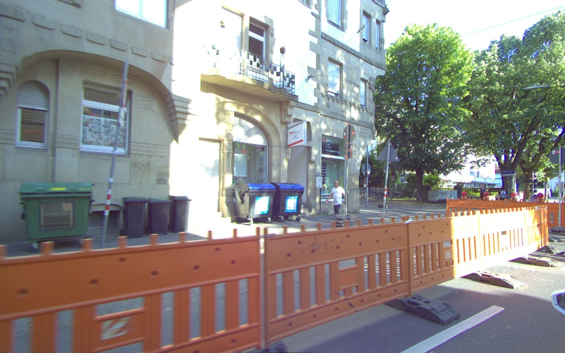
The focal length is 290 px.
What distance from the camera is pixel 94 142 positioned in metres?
8.22

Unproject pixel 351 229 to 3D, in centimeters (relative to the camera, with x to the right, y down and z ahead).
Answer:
(224, 162, 970)

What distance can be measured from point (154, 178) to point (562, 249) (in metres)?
10.8

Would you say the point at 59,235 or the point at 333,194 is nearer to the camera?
the point at 59,235

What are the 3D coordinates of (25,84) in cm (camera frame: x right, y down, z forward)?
(-649, -227, 726)

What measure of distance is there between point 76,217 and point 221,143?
17.6 ft

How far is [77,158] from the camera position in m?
7.60

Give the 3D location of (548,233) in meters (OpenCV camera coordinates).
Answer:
(8.05, 1.62, 8.84)

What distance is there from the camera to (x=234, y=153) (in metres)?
12.5

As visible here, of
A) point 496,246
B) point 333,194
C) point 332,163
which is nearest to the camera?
point 496,246

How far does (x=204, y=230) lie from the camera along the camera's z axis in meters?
8.97

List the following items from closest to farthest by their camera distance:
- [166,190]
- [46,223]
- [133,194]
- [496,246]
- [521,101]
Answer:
1. [496,246]
2. [46,223]
3. [133,194]
4. [166,190]
5. [521,101]

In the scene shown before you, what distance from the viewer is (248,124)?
11.9m

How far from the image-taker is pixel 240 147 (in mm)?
12640

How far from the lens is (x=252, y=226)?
9772 mm

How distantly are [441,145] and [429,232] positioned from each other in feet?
80.0

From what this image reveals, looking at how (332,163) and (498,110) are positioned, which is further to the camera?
(498,110)

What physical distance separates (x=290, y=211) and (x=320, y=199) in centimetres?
342

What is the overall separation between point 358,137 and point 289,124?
227 inches

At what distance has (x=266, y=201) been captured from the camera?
34.4ft

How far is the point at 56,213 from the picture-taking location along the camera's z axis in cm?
629

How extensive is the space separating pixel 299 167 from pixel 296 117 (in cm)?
239

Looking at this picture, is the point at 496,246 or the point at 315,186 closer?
the point at 496,246
